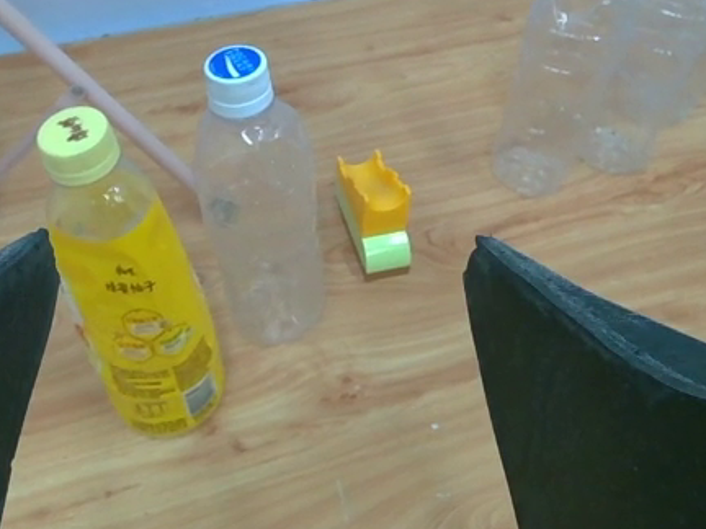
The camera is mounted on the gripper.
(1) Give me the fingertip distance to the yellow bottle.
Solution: The gap from the gripper tips to the yellow bottle is around 18 centimetres.
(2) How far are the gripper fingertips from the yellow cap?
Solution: The yellow cap is located 14 centimetres from the end effector's fingertips.
